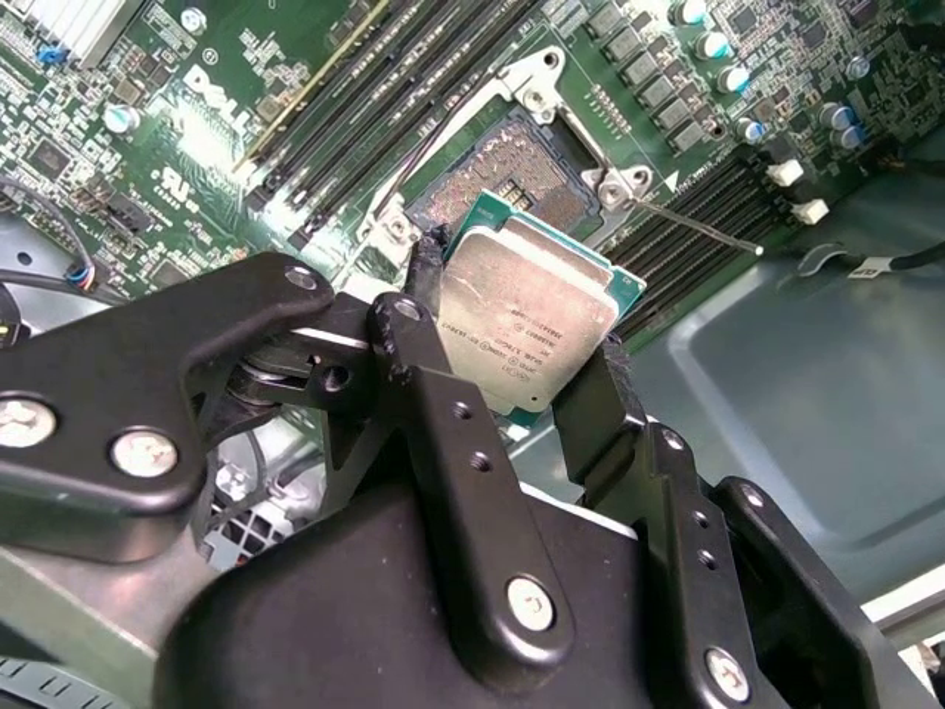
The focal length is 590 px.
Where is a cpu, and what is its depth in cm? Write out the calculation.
Location: (532, 316)
Edges: (442, 270), (588, 357)
Size in the image = √((588 − 442)² + (357 − 270)²) = 170 px
Real size ≈ 4.1 cm
Depth = focal length × real size / size in the image = 590 × 4.1 / 170 = 14.2 cm
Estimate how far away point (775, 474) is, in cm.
17.8
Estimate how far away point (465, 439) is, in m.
0.083
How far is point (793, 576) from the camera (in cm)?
9.7
